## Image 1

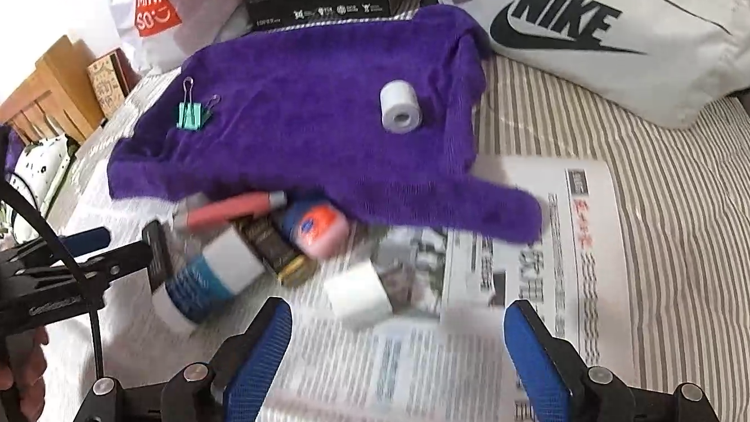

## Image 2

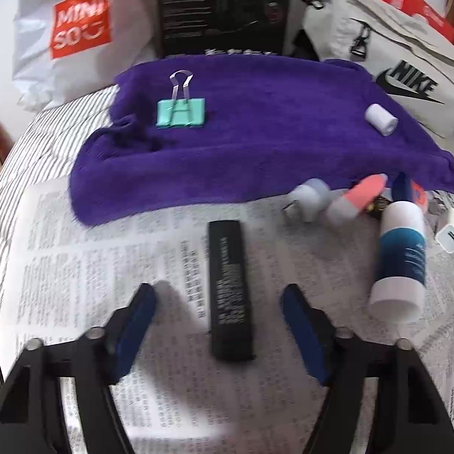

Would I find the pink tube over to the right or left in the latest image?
right
